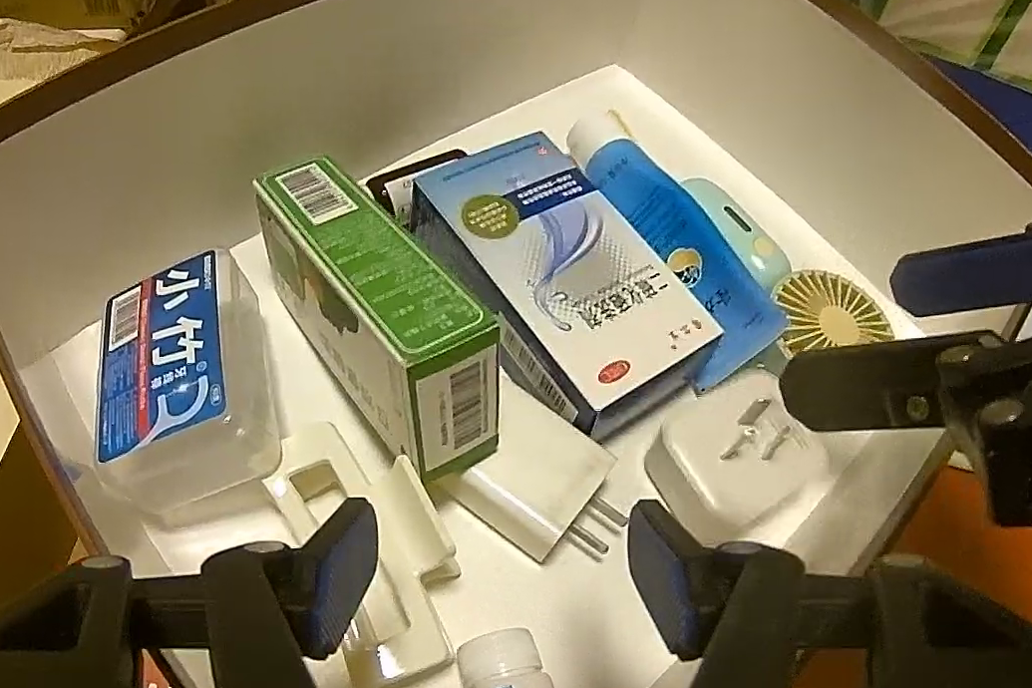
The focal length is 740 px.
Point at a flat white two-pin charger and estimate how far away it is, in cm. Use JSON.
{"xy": [533, 499], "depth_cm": 23.9}
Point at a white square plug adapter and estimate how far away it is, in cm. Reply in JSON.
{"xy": [738, 464], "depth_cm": 24.0}
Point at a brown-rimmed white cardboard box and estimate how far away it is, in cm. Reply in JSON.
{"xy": [324, 30], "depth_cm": 24.5}
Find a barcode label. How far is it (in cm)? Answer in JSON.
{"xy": [509, 683], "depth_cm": 21.1}
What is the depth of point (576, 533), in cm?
25.6
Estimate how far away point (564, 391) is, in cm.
25.2
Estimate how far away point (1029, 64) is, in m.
0.325
